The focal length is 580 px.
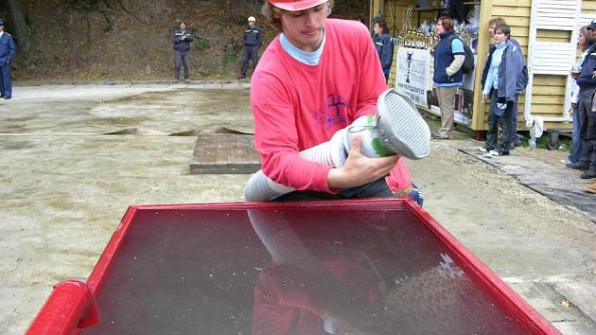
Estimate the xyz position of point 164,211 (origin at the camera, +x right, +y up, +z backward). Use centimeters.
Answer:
(-47, -15, -202)

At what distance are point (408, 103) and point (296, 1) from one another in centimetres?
55

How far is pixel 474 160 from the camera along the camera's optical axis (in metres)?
7.06

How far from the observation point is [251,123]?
9.71 metres

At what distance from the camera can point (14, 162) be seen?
6.85 metres

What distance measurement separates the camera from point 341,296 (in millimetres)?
1330

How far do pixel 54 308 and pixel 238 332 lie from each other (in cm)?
35

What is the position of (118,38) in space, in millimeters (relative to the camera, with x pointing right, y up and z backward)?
(-6607, 4759, -21281)

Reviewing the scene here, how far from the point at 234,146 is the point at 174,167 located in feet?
3.01

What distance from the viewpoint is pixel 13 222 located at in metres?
4.74

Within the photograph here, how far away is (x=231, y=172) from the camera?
20.3ft

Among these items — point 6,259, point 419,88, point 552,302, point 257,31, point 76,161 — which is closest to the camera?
point 552,302

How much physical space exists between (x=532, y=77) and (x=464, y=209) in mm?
3568

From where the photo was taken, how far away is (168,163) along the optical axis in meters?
6.78

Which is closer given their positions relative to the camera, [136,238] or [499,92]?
[136,238]

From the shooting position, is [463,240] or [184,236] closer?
[184,236]

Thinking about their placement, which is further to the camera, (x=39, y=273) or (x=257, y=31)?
(x=257, y=31)

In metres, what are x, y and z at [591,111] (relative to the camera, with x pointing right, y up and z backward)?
(3.20, 0.61, -6.30)

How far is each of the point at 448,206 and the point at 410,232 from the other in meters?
3.60

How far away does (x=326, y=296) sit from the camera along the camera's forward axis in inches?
52.3

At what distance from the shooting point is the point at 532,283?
364cm

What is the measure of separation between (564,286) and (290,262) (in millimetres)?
2714

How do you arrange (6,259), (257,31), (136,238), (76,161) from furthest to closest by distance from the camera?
(257,31)
(76,161)
(6,259)
(136,238)
